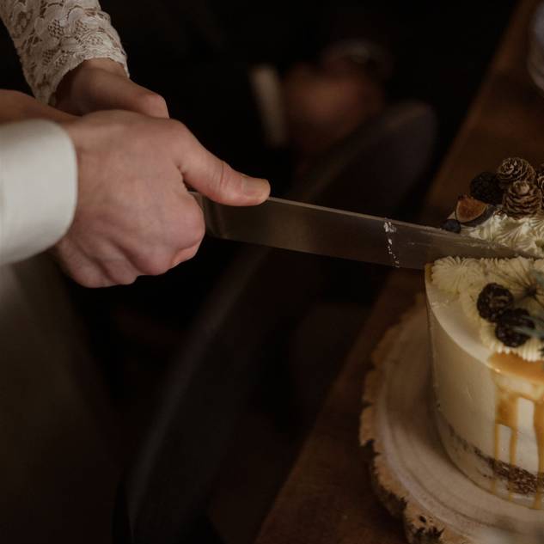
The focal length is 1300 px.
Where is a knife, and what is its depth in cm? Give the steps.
Position in the image: (342, 232)
Edges: (205, 216), (522, 253)
Size in the image = √((522 − 205)² + (253 − 216)²) = 319 px
True size ≈ 21.3 cm
Depth = focal length × true size / size in the image = 1300 × 21.3 / 319 = 86.8 cm
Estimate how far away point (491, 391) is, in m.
0.81
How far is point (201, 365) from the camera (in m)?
0.97
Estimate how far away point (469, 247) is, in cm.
83.6
